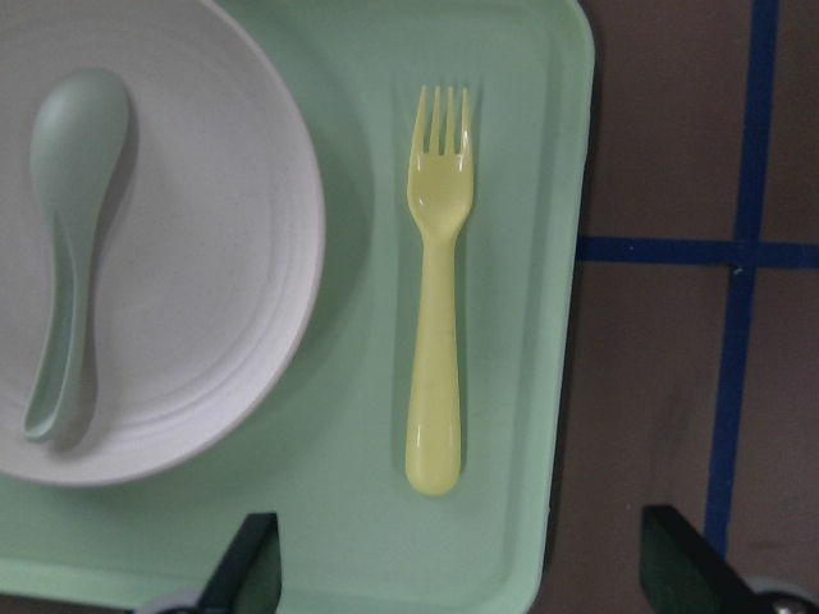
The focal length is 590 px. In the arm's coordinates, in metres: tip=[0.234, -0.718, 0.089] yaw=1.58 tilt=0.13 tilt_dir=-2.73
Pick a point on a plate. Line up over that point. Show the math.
Plate: at (211, 239)
Spot straight below the gripper: (454, 459)
Gap right in the picture ≈ -0.095 m
Gap up in the picture ≈ 0.089 m
Picture right, in the arm's axes = (cos(yaw), sin(yaw)) = (cos(1.58), sin(1.58)) = (-0.009, 1.000)
Picture up, in the arm's axes = (-sin(yaw), cos(yaw)) = (-1.000, -0.009)
Move = gap right × picture right + gap up × picture up = -0.095 × (-0.009, 1.000) + 0.089 × (-1.000, -0.009) = (-0.088, -0.096) m
New position = tip + move = (0.234, -0.718) + (-0.088, -0.096) = (0.146, -0.814) m
Distance to move = √((-0.088)² + (-0.096)²) = 0.130 m
Lined up already (within 0.02 m)? 0.130 ≥ 0.02, so no
